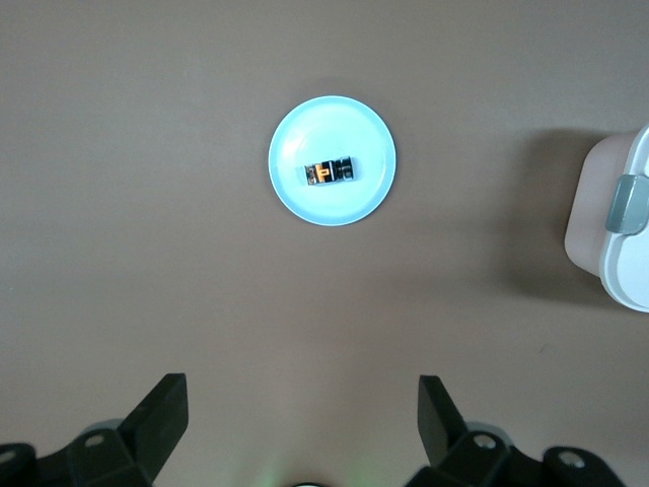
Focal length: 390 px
Give me the range from the camera to the switch at pixel [330, 171]. (in centimetres) Digits only.
55.4
How far back from the lens is the spot at [220, 64]? (in centimetres) Digits only.
56.8
camera to the spot at [514, 75] distance pls
(in centimetres) Digits only.
55.2
the spot at [420, 94] or the spot at [593, 256] nearer to camera
spot at [593, 256]
